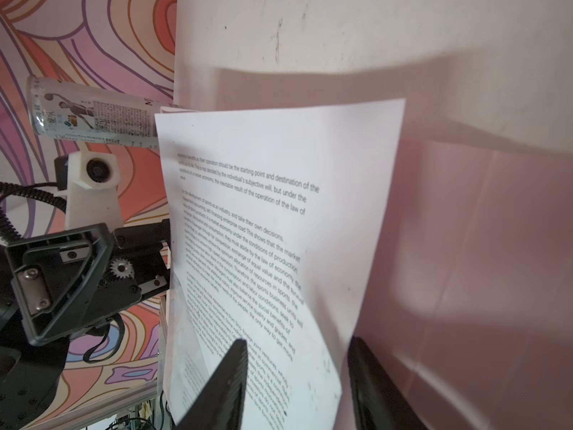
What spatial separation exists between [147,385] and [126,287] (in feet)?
2.163

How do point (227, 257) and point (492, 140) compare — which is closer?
point (492, 140)

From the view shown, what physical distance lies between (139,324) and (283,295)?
62.9cm

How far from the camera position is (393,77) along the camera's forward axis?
8.2 cm

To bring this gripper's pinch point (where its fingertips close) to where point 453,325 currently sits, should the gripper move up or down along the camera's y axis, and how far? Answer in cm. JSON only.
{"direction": "up", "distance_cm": 1.9}

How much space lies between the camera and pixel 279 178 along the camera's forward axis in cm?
11.4

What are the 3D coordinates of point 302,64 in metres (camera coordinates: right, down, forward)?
(0.008, -0.071, 0.121)

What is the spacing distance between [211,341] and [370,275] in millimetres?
163

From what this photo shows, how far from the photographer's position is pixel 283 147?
0.109 meters

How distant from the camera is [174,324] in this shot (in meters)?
0.282

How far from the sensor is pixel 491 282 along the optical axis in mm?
64

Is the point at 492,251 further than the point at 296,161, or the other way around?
the point at 296,161

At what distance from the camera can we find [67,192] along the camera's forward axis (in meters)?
0.219

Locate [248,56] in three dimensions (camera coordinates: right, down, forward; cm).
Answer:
(-2.7, -10.5, 17.1)

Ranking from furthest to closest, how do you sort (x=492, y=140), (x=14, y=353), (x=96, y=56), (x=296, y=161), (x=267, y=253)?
(x=96, y=56), (x=14, y=353), (x=267, y=253), (x=296, y=161), (x=492, y=140)

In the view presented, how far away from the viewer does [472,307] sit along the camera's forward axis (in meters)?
0.068

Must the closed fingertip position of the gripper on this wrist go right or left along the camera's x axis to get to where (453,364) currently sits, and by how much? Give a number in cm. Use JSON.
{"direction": "right", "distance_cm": 5.0}

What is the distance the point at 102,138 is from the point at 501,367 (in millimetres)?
367

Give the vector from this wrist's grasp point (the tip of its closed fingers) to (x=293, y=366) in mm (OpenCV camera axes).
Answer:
(2, 24, 32)

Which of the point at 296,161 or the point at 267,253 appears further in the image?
the point at 267,253

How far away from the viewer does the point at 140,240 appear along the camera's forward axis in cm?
24.7

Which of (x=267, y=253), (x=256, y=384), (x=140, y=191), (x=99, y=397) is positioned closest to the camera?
(x=267, y=253)

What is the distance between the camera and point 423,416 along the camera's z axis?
0.266 ft

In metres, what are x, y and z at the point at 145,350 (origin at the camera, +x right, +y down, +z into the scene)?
(-0.365, 0.330, 0.641)

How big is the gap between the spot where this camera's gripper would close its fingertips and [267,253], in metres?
0.049

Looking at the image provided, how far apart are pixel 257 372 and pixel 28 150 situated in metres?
0.479

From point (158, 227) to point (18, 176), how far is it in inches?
12.20
